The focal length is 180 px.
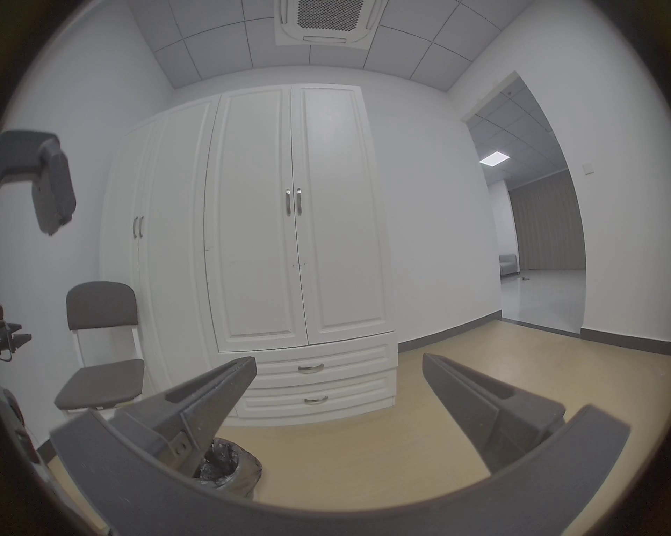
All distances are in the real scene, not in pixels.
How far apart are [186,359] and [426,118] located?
2.696m

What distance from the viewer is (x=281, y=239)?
2.318 feet

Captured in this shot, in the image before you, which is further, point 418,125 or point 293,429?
point 418,125

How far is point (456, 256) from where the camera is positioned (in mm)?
1471

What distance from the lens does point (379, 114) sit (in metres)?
1.332

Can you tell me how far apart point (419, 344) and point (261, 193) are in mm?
1576

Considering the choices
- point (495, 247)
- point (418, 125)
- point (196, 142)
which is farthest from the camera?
point (495, 247)

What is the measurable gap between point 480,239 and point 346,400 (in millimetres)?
1871

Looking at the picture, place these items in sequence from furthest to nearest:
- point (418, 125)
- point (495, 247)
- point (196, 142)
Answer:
point (495, 247)
point (418, 125)
point (196, 142)

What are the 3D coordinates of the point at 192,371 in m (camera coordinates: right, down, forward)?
(-0.663, 0.477, 0.630)

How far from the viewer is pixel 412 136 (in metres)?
1.388

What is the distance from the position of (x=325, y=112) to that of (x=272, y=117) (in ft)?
0.854

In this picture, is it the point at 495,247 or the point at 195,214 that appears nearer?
the point at 195,214

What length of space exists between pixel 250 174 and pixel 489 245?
2.196m

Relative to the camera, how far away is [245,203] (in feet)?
2.232

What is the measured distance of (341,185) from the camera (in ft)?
2.441

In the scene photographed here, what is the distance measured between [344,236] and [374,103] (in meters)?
1.569

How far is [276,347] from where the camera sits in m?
0.700

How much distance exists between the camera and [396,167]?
1.356 meters

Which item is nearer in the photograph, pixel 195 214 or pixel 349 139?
pixel 195 214

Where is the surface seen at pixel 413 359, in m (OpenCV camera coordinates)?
(0.598, 0.699, 1.243)

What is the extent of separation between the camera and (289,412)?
2.304 feet

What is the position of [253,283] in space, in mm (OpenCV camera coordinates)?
(-328, 61, 689)
